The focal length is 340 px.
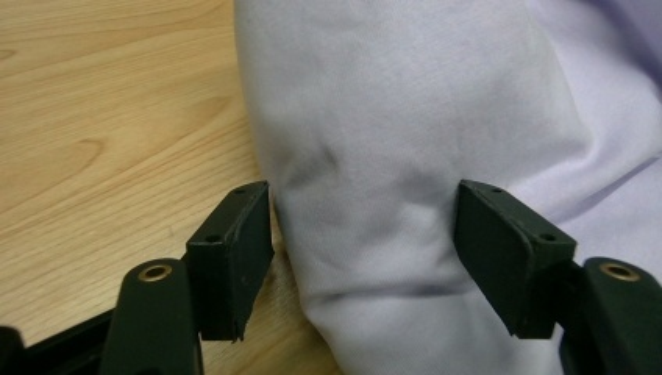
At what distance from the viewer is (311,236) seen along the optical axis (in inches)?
3.52

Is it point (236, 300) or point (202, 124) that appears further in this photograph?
point (202, 124)

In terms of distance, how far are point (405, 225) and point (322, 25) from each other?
57mm

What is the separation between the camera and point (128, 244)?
109 mm

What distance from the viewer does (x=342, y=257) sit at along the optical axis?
3.42 inches

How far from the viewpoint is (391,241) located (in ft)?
0.293

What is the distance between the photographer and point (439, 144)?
0.296ft

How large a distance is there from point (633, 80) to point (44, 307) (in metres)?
0.246

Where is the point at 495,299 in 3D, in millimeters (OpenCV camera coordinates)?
(37, 25, 77)

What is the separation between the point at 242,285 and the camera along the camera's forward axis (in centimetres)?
7.2

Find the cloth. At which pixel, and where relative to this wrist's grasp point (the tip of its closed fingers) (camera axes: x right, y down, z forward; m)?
(406,157), offset (0.010, -0.015, -0.026)

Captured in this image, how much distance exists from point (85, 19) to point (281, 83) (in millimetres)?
133

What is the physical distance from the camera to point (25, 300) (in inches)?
3.84

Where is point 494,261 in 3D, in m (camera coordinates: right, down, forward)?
(0.037, 0.017, 0.078)

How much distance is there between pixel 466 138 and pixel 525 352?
5.8 cm

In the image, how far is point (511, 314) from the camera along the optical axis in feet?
0.234

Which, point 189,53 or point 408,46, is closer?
point 408,46
